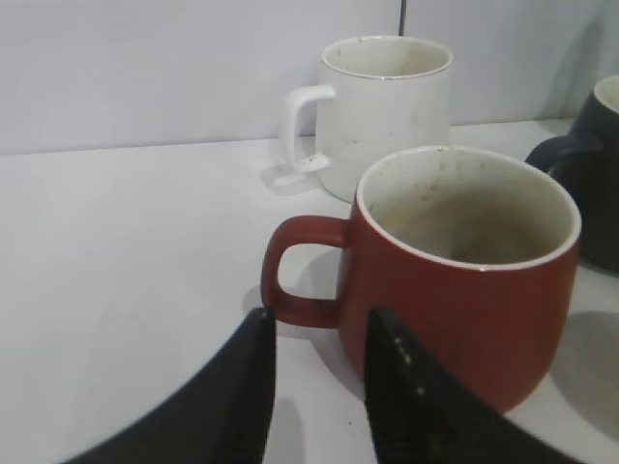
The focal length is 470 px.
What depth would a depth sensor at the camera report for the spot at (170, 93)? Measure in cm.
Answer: 36.2 centimetres
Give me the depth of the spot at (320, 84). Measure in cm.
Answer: 29.1 centimetres
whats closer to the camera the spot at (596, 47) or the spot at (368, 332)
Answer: The spot at (368, 332)
